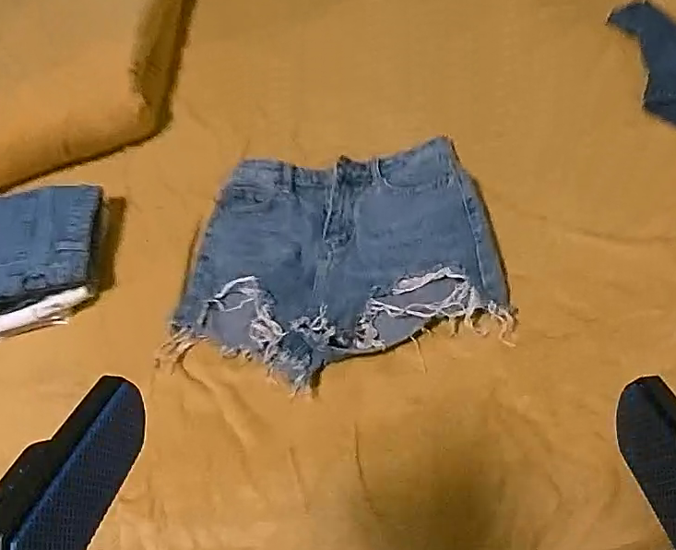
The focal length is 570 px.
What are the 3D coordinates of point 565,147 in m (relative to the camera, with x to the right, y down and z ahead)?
(0.322, -0.177, 0.747)

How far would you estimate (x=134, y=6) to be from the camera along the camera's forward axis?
1021mm

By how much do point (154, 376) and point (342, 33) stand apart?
691mm

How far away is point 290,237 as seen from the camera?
784mm

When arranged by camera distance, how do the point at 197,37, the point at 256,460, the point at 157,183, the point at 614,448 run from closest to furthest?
1. the point at 614,448
2. the point at 256,460
3. the point at 157,183
4. the point at 197,37

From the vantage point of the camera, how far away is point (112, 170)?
3.204ft

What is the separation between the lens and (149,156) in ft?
3.174

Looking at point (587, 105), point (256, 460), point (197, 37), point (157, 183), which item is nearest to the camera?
point (256, 460)

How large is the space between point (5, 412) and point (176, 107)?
62.8 cm

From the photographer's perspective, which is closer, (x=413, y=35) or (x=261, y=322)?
(x=261, y=322)

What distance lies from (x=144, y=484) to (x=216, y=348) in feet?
0.687

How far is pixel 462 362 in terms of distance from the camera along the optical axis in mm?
654

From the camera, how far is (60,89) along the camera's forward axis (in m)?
0.935

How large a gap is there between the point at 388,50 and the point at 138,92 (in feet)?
1.477

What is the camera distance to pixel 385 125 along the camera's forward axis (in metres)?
0.856

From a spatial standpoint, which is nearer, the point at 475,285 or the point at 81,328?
the point at 475,285

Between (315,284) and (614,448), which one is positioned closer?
(614,448)

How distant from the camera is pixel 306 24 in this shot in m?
1.042

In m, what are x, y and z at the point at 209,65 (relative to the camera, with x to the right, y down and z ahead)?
(-0.259, -0.406, 1.054)

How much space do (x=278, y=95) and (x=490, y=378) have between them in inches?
23.85

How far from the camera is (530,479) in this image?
0.570 metres

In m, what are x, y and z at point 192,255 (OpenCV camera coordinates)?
(-0.217, -0.027, 0.831)

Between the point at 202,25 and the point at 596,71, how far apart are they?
824 millimetres
